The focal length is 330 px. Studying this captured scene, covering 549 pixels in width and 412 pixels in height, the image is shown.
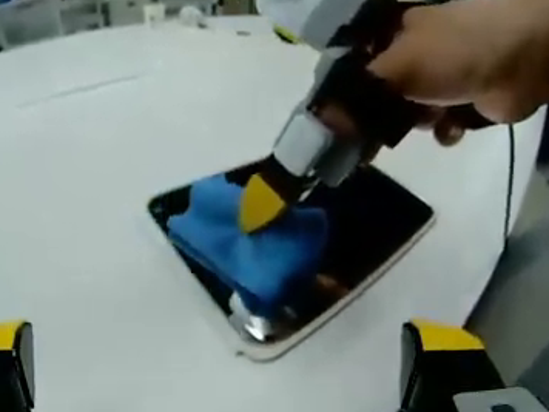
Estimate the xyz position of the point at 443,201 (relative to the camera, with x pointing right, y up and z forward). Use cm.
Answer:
(19.0, 0.2, 33.2)

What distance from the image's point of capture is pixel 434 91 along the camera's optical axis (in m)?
0.14

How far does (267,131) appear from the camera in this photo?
39.4 cm

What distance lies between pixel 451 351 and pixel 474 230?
26.5 cm

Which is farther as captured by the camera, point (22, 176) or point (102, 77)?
point (102, 77)

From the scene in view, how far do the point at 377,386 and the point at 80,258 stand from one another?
0.723 feet

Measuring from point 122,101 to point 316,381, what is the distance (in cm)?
43.7

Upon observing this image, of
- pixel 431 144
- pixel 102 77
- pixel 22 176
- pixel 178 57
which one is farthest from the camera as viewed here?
pixel 178 57

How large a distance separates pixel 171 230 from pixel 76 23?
3035 millimetres

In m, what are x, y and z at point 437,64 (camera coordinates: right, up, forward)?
(0.082, 0.065, 0.135)

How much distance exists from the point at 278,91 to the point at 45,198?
1.268 ft

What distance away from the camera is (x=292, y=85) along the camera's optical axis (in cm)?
54.2

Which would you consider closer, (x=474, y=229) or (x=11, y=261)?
(x=11, y=261)

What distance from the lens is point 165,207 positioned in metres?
0.26

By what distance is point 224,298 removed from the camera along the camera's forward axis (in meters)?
0.20

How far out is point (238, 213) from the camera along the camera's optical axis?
226 millimetres

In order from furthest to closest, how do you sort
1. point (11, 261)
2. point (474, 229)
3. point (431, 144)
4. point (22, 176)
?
point (431, 144), point (474, 229), point (22, 176), point (11, 261)

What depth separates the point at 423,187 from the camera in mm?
348

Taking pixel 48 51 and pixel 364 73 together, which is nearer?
pixel 364 73

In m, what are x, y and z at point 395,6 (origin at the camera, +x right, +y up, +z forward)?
(0.076, 0.111, 0.156)

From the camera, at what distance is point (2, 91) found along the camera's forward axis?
0.43 m

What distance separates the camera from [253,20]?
1133 mm

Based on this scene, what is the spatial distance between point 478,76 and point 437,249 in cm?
18.2
